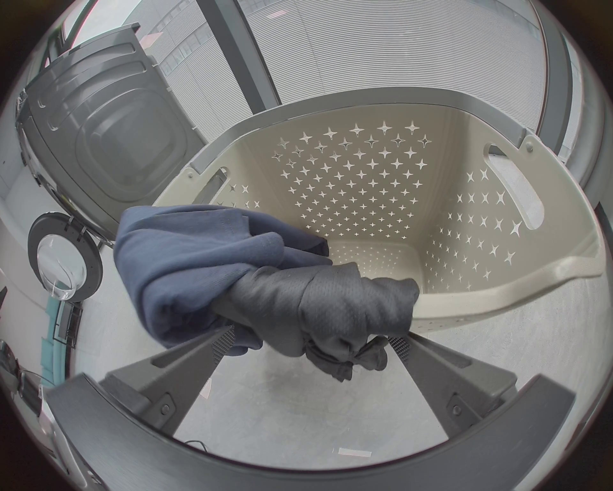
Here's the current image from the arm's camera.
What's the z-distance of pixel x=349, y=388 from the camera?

Approximately 0.264 metres.

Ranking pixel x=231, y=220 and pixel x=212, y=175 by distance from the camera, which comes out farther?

Looks like pixel x=212, y=175.

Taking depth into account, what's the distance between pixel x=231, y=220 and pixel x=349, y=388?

Around 0.368 metres.

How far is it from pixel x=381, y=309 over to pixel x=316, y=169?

About 0.274 metres apart.

